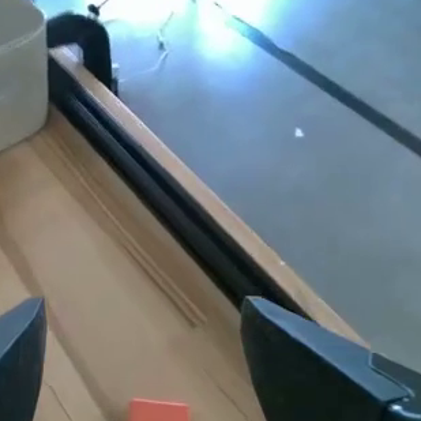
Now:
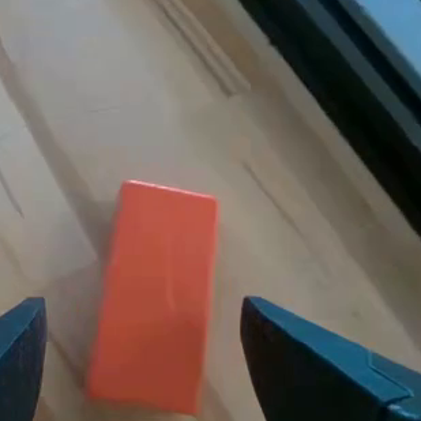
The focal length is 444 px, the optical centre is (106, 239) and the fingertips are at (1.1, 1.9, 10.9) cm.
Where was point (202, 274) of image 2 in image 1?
out of view
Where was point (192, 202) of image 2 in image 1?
[174, 409]
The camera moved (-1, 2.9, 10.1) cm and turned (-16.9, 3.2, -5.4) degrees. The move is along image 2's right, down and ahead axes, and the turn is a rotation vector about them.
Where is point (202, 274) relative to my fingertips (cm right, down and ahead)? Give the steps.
Match in image 1: out of view, so can't triangulate
Depth by eye ≈ 12.1 cm
Right of the camera = (x - centre x) × depth / focal length = (202 - 106) × 12.1 / 444 = 2.6 cm
Down from the camera = (y - centre y) × depth / focal length = (274 - 239) × 12.1 / 444 = 1.0 cm
Offset = (right, down, depth) - fingertips = (2.6, 1.0, 12.1) - (1.1, 1.9, 10.9) = (1.5, -0.9, 1.2) cm
Between the fingers? maybe
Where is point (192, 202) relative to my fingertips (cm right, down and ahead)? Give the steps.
Match in image 1: (174, 409)
Lens distortion: small
With the camera's turn undone = (174, 409) rotated by (16.9, -3.2, 5.4) degrees = (136, 274)
Disparity in y = 274 - 202 = 72 px
Pixels from centre = 274 - 239 = 35 px
Depth = (focal length × move down - pixels from centre × move ahead) / disparity = (444 × 2.9 - 35 × 10.1) / 72 = (1287.6 - 353.5) / 72 = 934.1 / 72 = 13.0 cm
Right of the camera = (x - centre x) × depth / focal length = (192 - 106) × 13.0 / 444 = 2.5 cm
Down from the camera = (y - centre y) × depth / focal length = (202 - 239) × 13.0 / 444 = -1.1 cm
Offset = (right, down, depth) - fingertips = (2.5, -1.1, 13.0) - (1.1, 1.9, 10.9) = (1.4, -3.0, 2.1) cm
Between the fingers? no
